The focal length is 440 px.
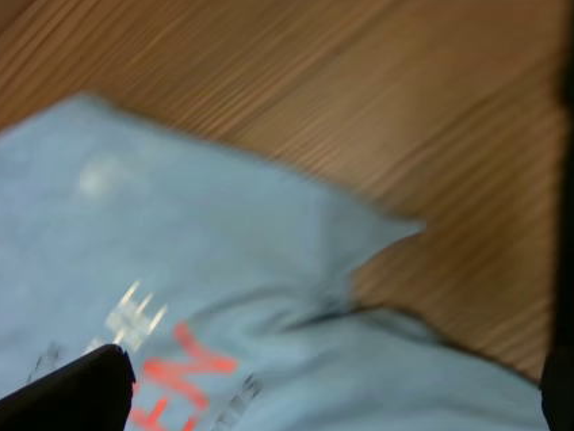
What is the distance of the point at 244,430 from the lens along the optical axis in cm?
31.3

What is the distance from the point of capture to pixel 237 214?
305mm

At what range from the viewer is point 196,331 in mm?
317

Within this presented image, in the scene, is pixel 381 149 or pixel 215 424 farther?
pixel 215 424

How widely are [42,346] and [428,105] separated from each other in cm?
32.9

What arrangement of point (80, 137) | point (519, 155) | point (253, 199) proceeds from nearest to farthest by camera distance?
point (519, 155) < point (253, 199) < point (80, 137)

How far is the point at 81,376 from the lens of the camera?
0.082 meters

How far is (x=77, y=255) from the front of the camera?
33.9 centimetres

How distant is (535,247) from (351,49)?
0.173 meters

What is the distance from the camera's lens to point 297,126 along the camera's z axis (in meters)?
0.293

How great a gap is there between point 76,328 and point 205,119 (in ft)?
0.595

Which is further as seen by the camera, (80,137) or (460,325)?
(80,137)

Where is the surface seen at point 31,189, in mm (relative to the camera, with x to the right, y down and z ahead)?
(-187, -20, 345)

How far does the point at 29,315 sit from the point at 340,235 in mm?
244

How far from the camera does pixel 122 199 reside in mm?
327

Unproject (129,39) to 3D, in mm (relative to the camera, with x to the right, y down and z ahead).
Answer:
(-110, -124, 320)

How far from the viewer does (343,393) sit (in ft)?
0.964

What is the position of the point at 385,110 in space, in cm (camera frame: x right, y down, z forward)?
(6.4, -6.8, 27.8)

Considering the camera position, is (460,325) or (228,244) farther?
(228,244)

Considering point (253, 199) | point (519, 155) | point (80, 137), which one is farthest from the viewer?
point (80, 137)

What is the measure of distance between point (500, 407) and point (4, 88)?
415 mm

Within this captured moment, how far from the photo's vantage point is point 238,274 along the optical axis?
0.307 meters

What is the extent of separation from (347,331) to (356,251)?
54 millimetres
